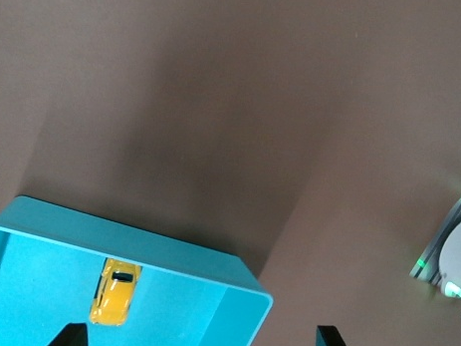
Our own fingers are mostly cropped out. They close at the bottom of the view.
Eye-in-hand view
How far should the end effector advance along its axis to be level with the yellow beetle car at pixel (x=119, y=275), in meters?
0.304 meters.
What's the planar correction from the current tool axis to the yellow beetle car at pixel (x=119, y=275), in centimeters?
12.3 centimeters left / 7.5 centimeters down.
